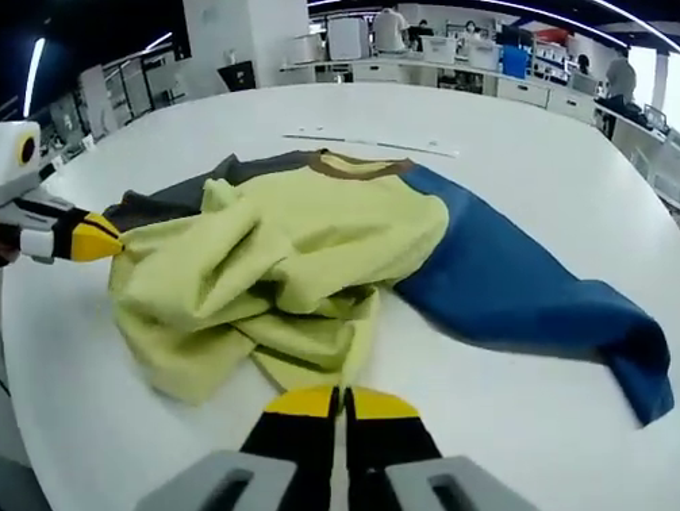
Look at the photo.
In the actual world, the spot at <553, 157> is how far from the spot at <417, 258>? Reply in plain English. ~397mm
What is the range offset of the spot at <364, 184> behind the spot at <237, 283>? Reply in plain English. Estimated 155mm.
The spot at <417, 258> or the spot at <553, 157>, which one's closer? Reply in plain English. Should be the spot at <417, 258>.
